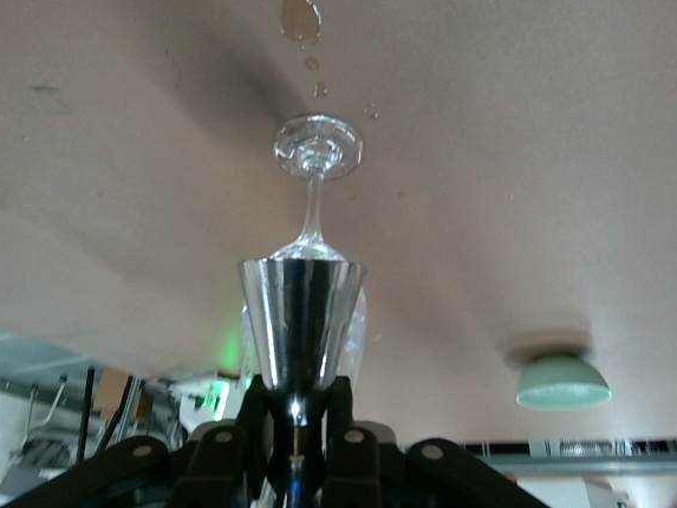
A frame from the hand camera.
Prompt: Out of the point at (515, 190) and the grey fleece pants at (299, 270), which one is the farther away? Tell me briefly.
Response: I don't see the grey fleece pants anywhere in the frame.

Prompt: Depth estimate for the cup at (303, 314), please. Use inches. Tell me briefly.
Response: Somewhere near 5.3 in.

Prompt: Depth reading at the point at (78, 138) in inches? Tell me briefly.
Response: About 14.0 in from the camera.

